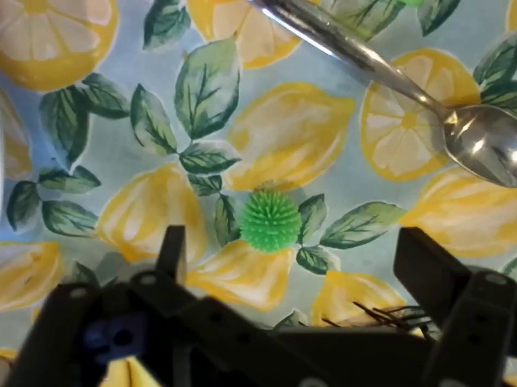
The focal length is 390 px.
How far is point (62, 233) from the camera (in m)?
0.245
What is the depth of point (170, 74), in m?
0.220
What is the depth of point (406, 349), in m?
0.090
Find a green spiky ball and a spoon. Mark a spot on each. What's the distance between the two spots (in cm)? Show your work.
Green spiky ball: pixel (271, 218), depth ≈ 24.7 cm
Spoon: pixel (494, 145), depth ≈ 22.8 cm
Difference across the image ≈ 13.3 cm
Depth difference = 24.7 − 22.8 = 1.9 cm
Straight-line distance = √(difference across the image² + depth difference²) = √(13.3² + 1.9²) = 13.4 cm
